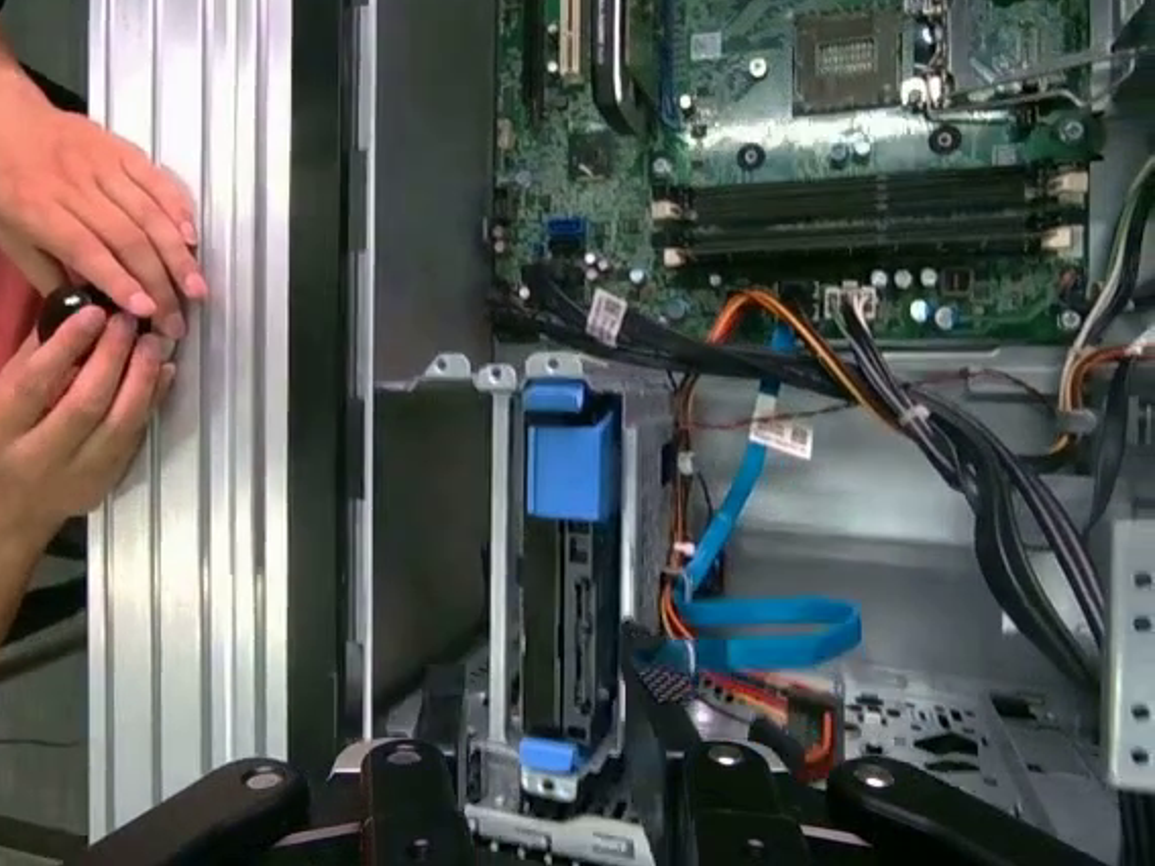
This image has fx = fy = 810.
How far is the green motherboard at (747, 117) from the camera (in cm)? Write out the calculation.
True size ≈ 24.8 cm
Edge pixels: (498, 117), (1096, 117)
Size in pixels = 1096 − 498 = 598 px
Distance from the camera = focal length × true size ÷ size in pixels = 810 × 24.8 ÷ 598 = 33.6 cm
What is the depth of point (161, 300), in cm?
47.0
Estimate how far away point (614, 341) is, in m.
0.309
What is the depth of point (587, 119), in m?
0.381
